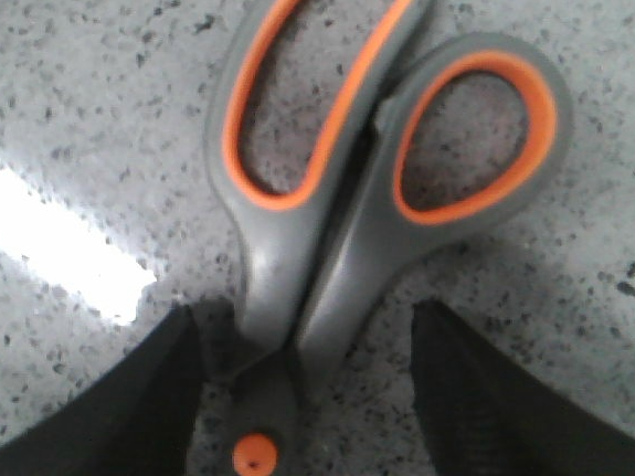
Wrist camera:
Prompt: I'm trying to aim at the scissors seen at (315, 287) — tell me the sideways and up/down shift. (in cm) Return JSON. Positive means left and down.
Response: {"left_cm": -0.1, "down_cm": -0.9}

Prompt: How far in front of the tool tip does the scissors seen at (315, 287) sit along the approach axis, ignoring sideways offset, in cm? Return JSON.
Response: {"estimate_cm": 0.9}

